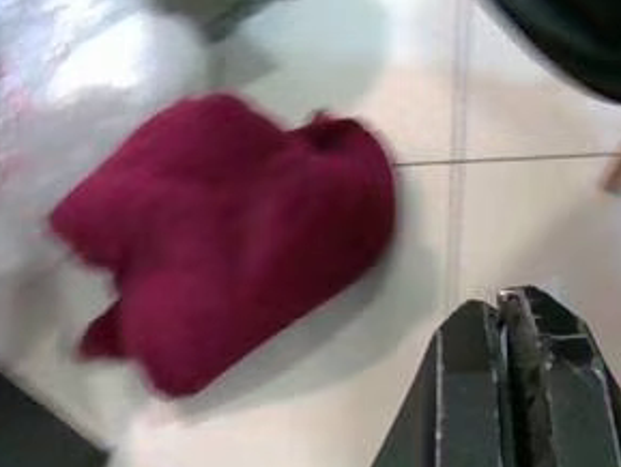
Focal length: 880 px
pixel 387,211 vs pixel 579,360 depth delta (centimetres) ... 90
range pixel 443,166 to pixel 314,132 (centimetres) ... 16
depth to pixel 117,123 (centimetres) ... 94
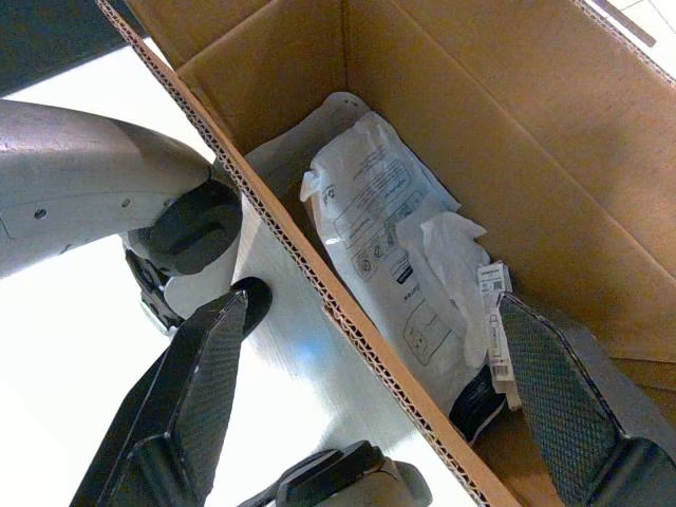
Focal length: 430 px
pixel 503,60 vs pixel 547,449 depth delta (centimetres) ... 19
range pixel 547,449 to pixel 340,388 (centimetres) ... 54
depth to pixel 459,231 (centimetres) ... 49
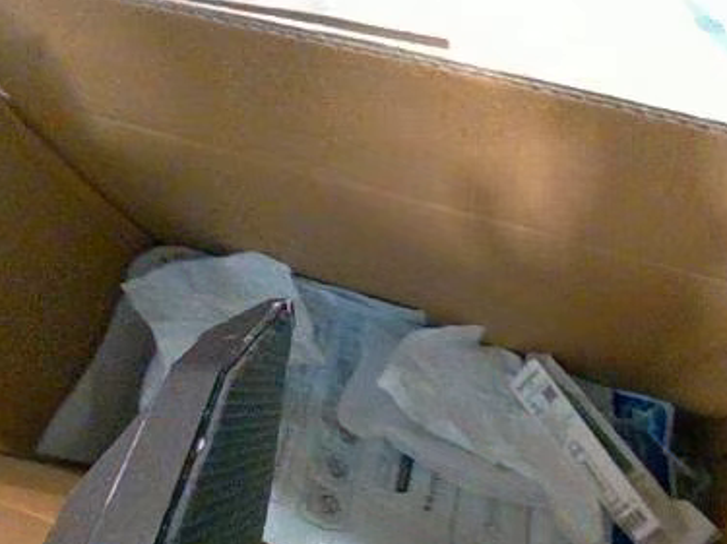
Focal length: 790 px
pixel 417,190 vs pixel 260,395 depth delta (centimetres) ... 25
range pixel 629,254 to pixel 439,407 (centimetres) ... 20
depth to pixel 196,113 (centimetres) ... 35
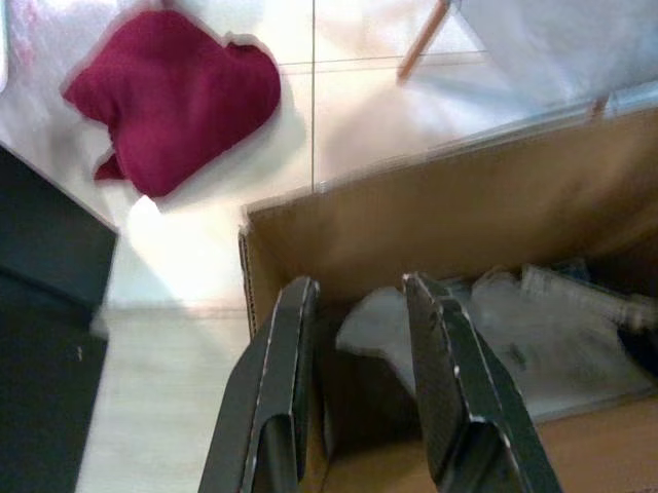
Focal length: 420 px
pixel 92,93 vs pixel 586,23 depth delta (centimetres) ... 18
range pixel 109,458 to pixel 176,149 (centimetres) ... 49
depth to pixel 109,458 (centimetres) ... 61
